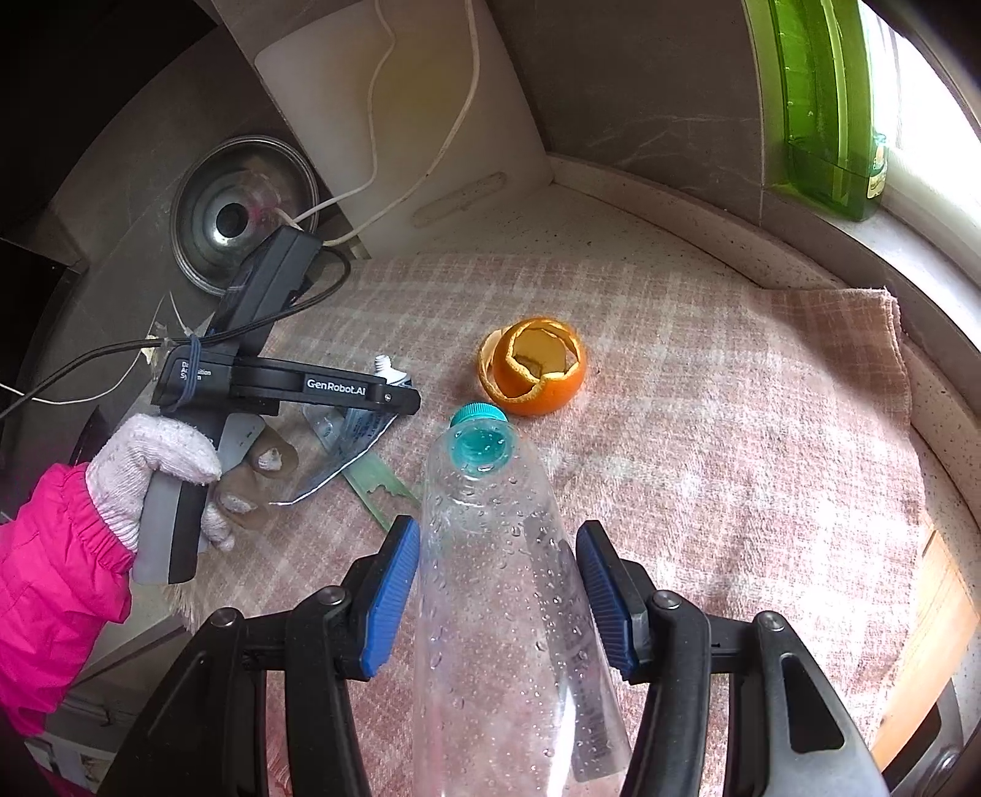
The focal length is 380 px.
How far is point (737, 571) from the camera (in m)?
0.149
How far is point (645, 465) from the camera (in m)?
0.204
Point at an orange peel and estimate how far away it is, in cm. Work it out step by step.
Location: (526, 377)
Edge pixels: (482, 385), (584, 348)
Apparent size = √((584 − 482)² + (385 − 348)²) = 109 px
Actual size ≈ 7.2 cm
Depth = focal length × actual size ÷ apparent size = 380 × 7.2 ÷ 109 = 25.1 cm
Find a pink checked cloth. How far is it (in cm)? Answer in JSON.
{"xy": [734, 433], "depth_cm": 19.4}
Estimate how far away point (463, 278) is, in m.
0.382
